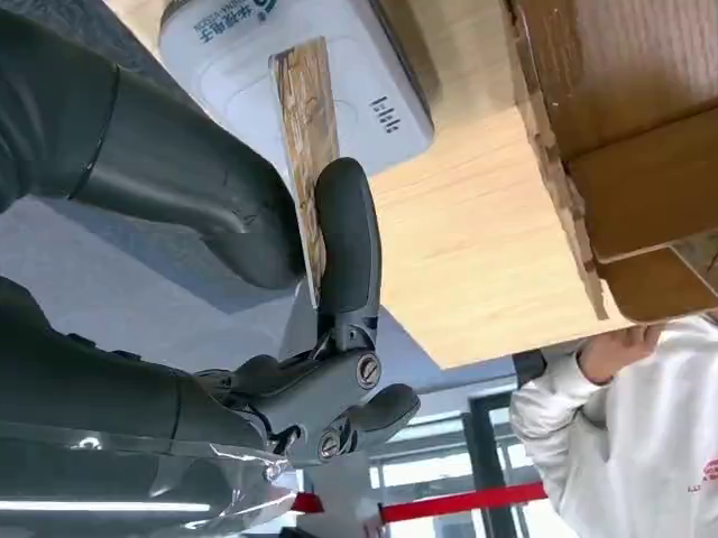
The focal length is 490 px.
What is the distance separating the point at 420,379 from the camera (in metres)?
3.05

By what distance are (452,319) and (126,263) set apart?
1424 mm

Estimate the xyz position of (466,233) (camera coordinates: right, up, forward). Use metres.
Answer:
(0.083, 0.027, 0.383)

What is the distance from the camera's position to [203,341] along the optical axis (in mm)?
2221

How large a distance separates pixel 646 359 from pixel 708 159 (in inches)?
31.06

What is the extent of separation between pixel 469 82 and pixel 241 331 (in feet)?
6.68

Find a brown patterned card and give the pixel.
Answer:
(304,135)

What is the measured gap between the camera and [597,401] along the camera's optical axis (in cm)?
92.8

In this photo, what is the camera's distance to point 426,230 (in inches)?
14.64

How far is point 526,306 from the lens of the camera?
51.6cm

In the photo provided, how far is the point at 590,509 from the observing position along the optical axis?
90.3 centimetres

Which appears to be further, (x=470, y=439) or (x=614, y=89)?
(x=470, y=439)

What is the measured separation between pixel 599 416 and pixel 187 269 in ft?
4.38

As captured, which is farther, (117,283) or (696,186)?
(117,283)

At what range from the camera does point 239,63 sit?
0.658 ft

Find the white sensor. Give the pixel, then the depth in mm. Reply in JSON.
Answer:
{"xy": [366, 84], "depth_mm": 217}

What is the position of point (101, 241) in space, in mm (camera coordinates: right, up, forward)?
(-822, 88, 1500)

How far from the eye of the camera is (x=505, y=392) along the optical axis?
3.34 meters

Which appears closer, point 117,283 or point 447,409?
point 117,283
